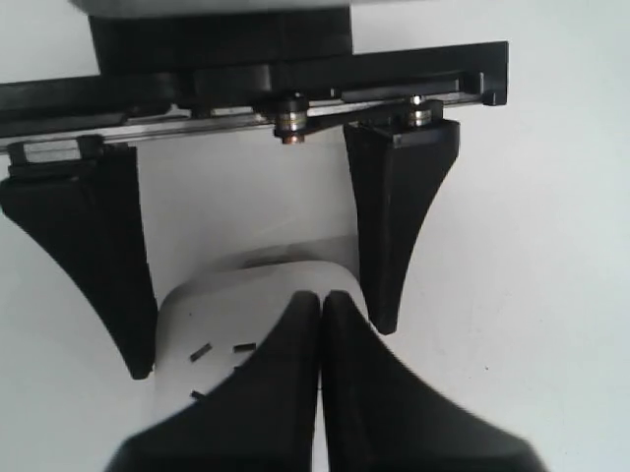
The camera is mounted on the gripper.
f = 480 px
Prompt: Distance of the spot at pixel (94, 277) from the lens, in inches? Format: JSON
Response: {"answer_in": 5.4}

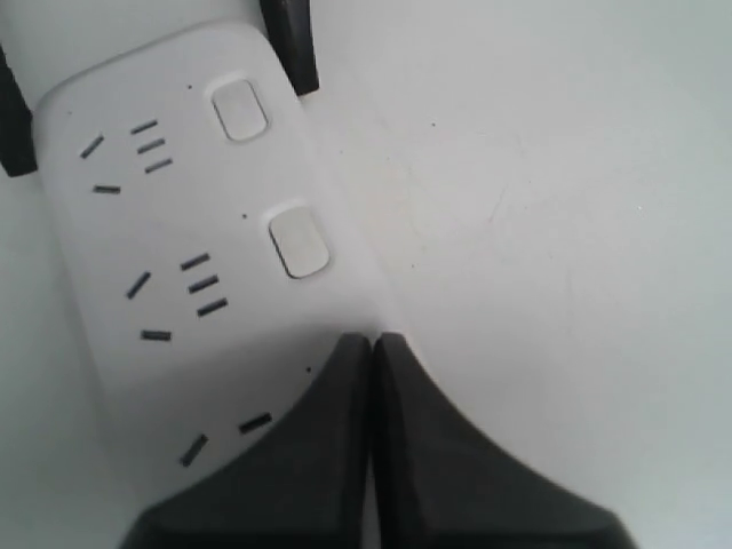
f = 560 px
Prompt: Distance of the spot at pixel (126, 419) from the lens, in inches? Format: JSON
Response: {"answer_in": 4.8}

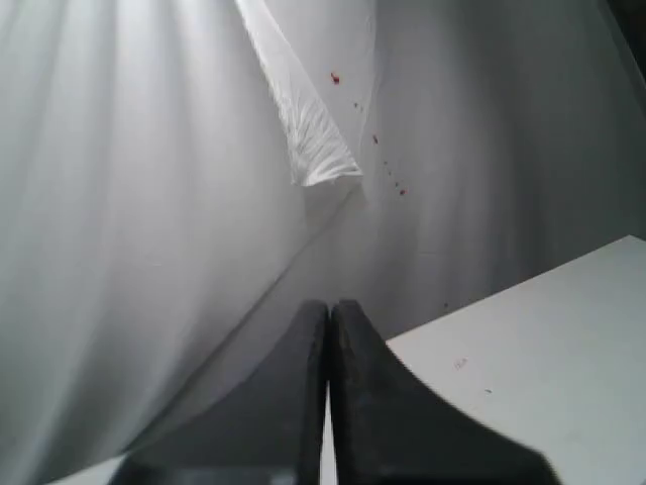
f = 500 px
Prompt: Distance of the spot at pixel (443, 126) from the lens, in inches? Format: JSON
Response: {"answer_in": 36.5}

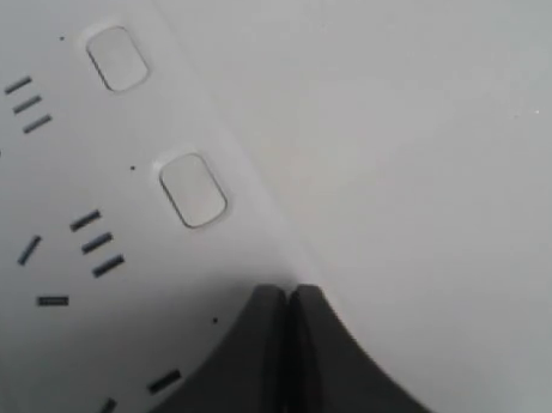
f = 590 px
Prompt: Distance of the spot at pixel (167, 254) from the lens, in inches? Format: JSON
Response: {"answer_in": 5.6}

